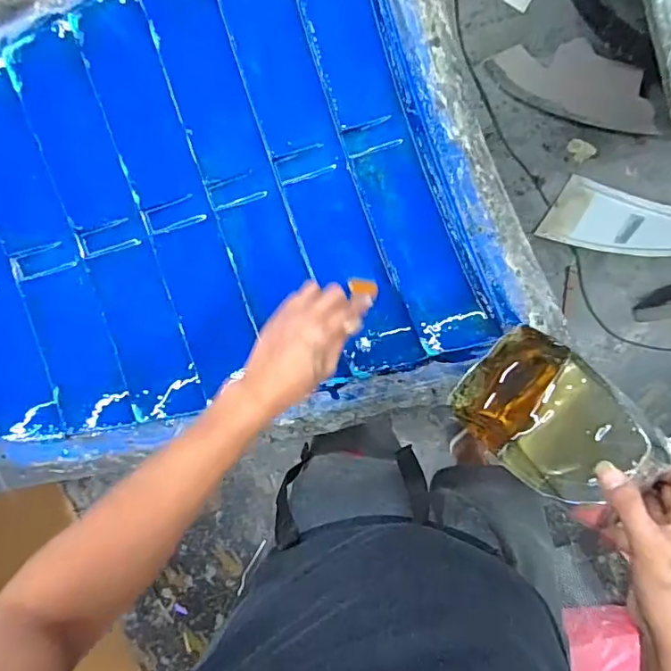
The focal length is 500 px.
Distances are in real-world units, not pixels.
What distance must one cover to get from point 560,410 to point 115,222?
1.942 feet

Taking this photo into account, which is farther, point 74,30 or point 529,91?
point 529,91

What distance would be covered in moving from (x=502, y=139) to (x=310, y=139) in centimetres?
91.6

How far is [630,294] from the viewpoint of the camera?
128.8 centimetres

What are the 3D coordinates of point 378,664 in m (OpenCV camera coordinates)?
(0.025, 0.176, 0.269)

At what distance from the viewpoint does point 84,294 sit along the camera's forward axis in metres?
0.68

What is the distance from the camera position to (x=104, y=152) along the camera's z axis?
652mm

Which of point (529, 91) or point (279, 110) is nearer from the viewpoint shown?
point (279, 110)

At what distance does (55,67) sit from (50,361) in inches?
14.35

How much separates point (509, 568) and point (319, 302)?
0.965 ft

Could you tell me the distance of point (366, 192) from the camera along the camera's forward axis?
0.61m

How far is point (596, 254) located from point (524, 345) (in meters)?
0.99

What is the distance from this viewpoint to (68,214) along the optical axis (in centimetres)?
66.7

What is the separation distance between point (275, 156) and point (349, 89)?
0.12m

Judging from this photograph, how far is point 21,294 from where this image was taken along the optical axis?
2.211 ft

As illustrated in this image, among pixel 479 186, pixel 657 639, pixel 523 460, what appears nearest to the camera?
pixel 657 639

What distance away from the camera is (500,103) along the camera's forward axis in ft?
4.35

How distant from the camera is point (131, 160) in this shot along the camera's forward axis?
2.136 feet

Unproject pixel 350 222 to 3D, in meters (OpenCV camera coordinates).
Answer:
(0.022, -0.142, 0.624)

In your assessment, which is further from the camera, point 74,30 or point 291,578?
point 74,30

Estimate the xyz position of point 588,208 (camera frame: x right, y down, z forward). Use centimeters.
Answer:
(66.2, -33.0, 124.8)

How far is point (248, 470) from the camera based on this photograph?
1518mm

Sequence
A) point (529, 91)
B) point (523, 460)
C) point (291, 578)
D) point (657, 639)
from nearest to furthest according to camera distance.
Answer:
point (657, 639) < point (291, 578) < point (523, 460) < point (529, 91)
